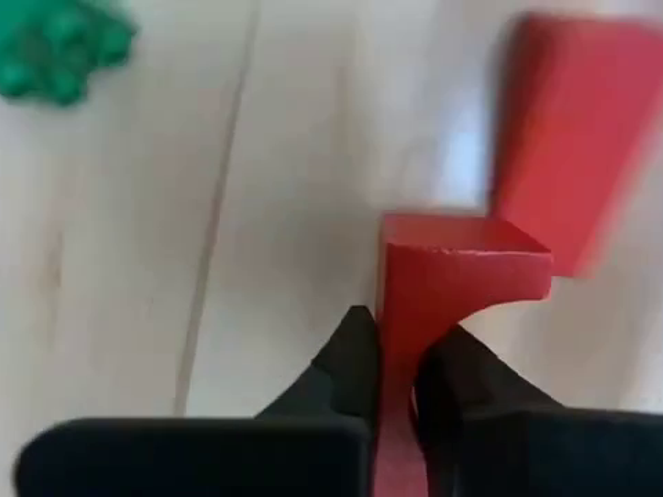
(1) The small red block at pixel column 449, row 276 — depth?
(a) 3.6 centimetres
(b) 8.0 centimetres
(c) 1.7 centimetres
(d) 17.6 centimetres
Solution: b
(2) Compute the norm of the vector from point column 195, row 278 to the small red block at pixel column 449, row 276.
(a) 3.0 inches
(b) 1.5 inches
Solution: a
